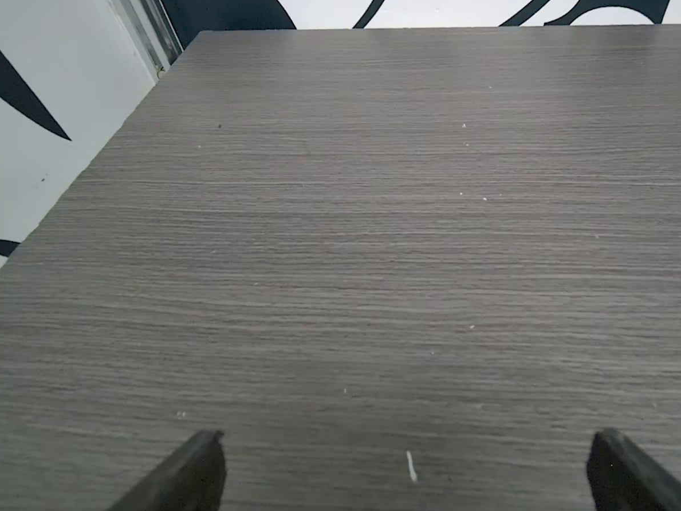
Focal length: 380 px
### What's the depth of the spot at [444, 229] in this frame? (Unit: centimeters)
21.8 cm

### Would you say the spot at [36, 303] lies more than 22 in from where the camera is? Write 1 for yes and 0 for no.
0

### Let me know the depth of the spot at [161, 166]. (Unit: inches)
12.0 in

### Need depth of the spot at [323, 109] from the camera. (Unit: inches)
12.6 in

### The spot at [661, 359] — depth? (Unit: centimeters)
15.2 cm

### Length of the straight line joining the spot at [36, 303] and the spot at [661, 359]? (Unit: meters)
0.316 m

